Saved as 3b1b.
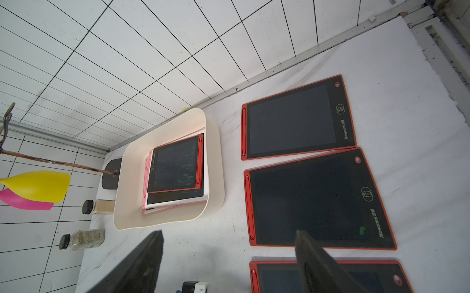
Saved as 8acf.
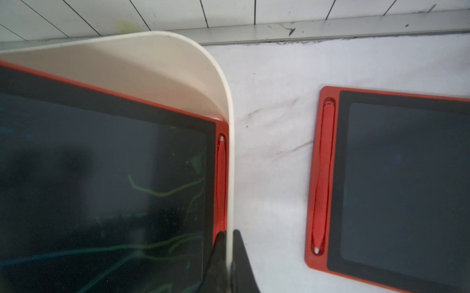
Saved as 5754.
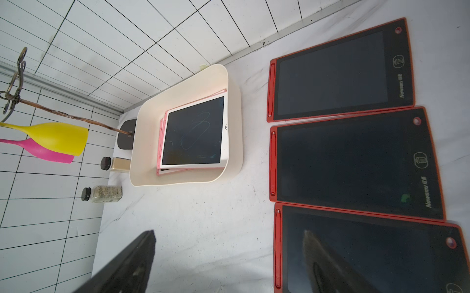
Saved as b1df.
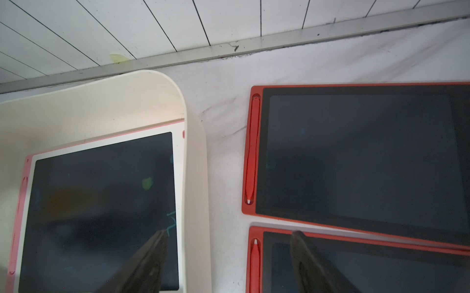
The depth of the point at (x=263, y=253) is 16.8 cm.
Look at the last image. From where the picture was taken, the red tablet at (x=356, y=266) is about 15.0 cm away.
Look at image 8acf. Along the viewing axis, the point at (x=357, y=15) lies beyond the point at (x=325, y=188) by 3.6 cm.
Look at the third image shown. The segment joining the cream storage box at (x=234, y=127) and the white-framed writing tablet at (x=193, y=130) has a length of 16.7 cm.
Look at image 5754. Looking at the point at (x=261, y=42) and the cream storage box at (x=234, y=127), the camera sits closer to the cream storage box at (x=234, y=127).
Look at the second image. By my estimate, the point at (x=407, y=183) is 12.6 cm from the camera.
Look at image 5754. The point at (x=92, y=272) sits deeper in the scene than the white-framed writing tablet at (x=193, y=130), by 19.2 cm.
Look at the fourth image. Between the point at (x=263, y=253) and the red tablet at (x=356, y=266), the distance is 8.3 cm.
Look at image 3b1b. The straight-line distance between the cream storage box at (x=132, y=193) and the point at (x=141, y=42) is 42.5 cm.
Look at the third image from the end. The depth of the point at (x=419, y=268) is 11.7 cm.
